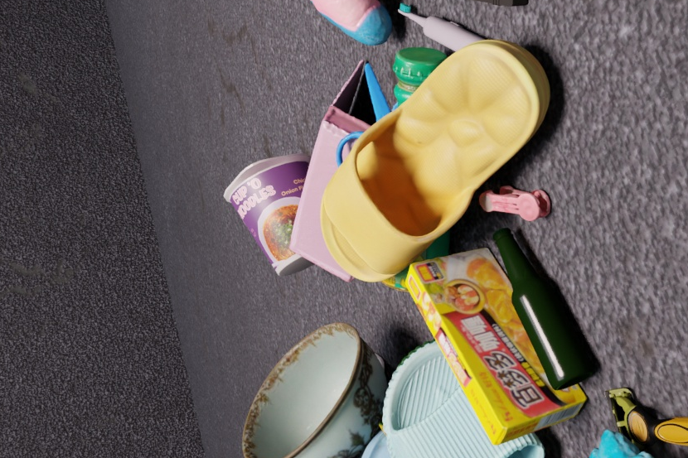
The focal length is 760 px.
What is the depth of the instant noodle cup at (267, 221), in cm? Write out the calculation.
Edges: (280, 156), (280, 275)
Actual size across the line of sight ≈ 15.1 cm
Apparent size = 275 - 156 = 119 px
Distance from the camera = focal length * actual size / apparent size = 760 * 15.1 / 119 = 96.4 cm
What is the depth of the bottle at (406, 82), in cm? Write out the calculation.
Edges: (414, 47), (405, 289)
Actual size across the line of sight ≈ 20.9 cm
Apparent size = sqrt((414 - 405)^2 + (289 - 47)^2) = 242 px
Distance from the camera = focal length * actual size / apparent size = 760 * 20.9 / 242 = 65.6 cm
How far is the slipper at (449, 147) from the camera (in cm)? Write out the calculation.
Edges: (332, 256), (533, 55)
Actual size across the line of sight ≈ 21.4 cm
Apparent size = sqrt((533 - 332)^2 + (256 - 55)^2) = 284 px
Distance from the camera = focal length * actual size / apparent size = 760 * 21.4 / 284 = 57.3 cm
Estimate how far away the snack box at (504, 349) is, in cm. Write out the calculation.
Edges: (448, 254), (544, 428)
Actual size across the line of sight ≈ 15.1 cm
Apparent size = sqrt((544 - 448)^2 + (428 - 254)^2) = 199 px
Distance from the camera = focal length * actual size / apparent size = 760 * 15.1 / 199 = 57.7 cm
